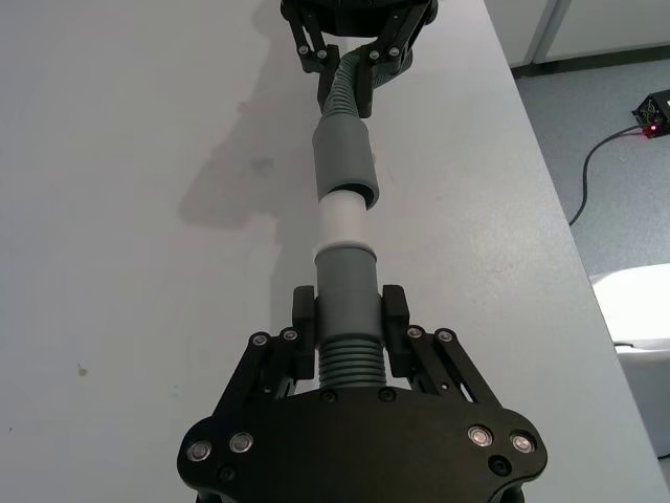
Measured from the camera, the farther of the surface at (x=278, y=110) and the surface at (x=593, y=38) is the surface at (x=593, y=38).
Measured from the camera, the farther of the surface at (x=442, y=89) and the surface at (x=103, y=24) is the surface at (x=103, y=24).
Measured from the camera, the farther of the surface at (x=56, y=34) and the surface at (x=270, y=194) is the surface at (x=56, y=34).
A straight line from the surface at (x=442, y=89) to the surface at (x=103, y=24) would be 32 cm long.
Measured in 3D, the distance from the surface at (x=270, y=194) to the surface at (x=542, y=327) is 20 cm.
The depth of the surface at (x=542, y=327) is 24 cm.
